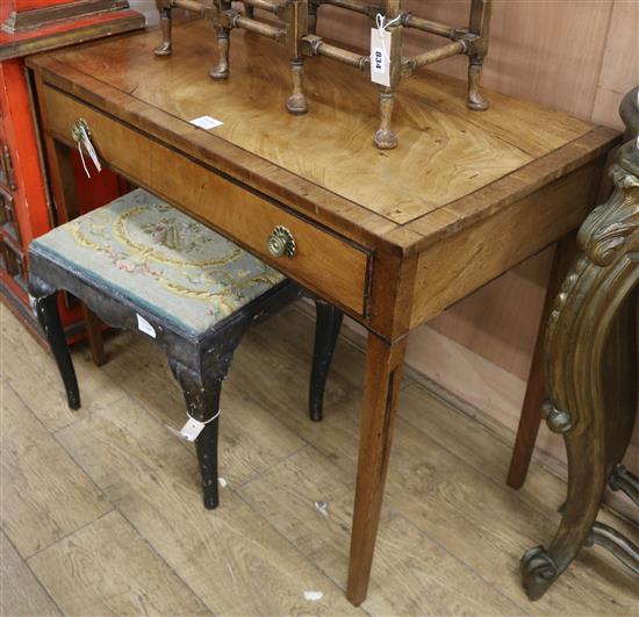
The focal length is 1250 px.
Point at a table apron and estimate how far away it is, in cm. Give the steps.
Position in the image: (221, 203)
Edge pixels: (42, 94), (367, 289)
Size in the image = √((367 - 42)² + (289 - 94)²) = 379 px
Real size ≈ 61.0 cm
Distance = focal length × real size / size in the image = 1250 × 61.0 / 379 = 201.2 cm
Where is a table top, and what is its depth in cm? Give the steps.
Position in the image: (332, 131)
Edge pixels: (30, 62), (597, 155)
Size in the image = √((597 - 30)² + (155 - 62)²) = 575 px
Real size ≈ 92.4 cm
Distance = focal length × real size / size in the image = 1250 × 92.4 / 575 = 200.9 cm
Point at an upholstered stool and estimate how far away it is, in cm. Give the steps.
Position in the image: (169, 299)
Edge pixels: (48, 234), (322, 387)
Size in the image = √((322 - 48)² + (387 - 234)²) = 314 px
Real size ≈ 56.8 cm
Distance = focal length × real size / size in the image = 1250 × 56.8 / 314 = 226.1 cm
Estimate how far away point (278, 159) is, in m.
1.928
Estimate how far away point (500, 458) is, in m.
2.532
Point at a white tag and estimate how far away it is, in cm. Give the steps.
Position in the image: (380, 56)
Edge pixels: (378, 28), (381, 85)
Size in the image = √((381 - 378)² + (85 - 28)²) = 57 px
Real size ≈ 8.8 cm
Distance = focal length × real size / size in the image = 1250 × 8.8 / 57 = 193.0 cm
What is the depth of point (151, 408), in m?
2.649
